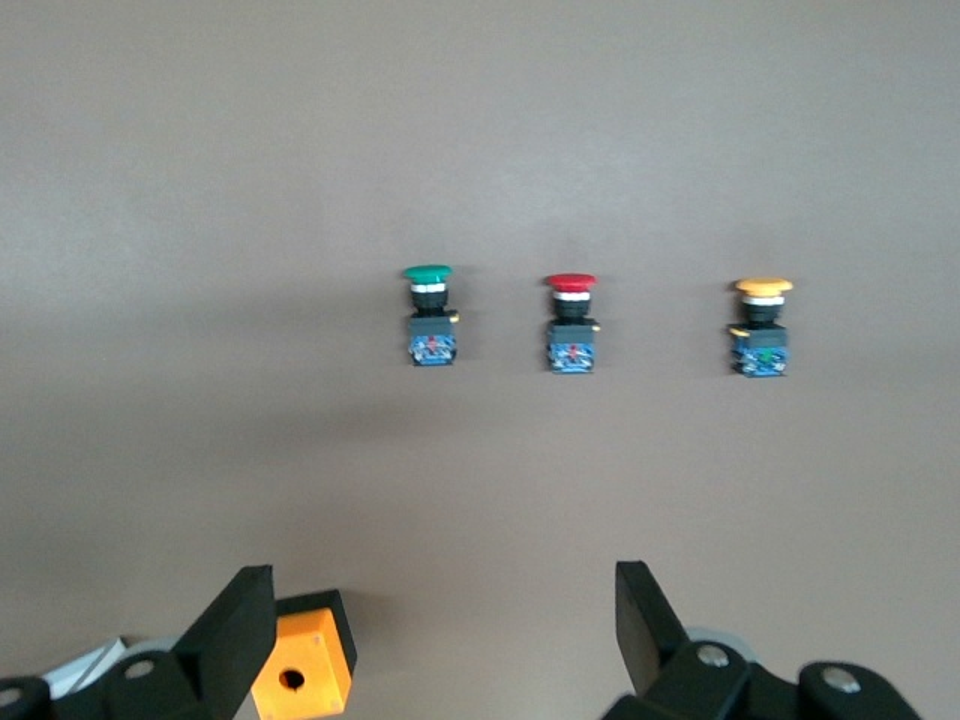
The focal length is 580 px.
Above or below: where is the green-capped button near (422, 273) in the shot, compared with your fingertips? Above
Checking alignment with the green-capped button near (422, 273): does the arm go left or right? Left
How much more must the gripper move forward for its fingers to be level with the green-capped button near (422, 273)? About 29.4 centimeters
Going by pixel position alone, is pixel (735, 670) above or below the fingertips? Below
